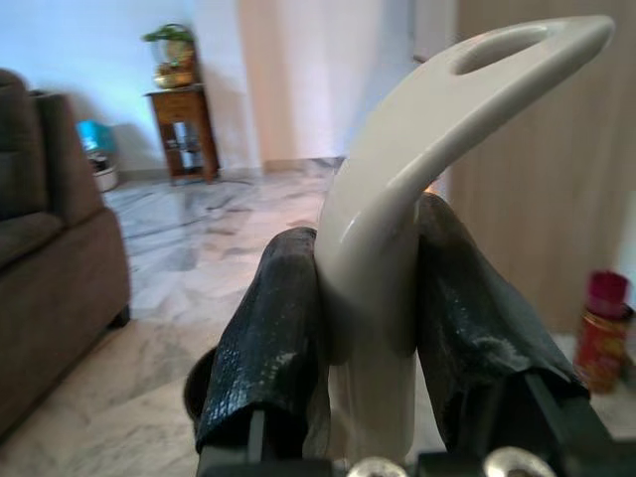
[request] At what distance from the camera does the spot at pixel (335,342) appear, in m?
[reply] 0.078 m
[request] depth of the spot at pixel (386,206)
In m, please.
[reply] 0.063 m
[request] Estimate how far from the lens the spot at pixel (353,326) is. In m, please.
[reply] 0.074 m
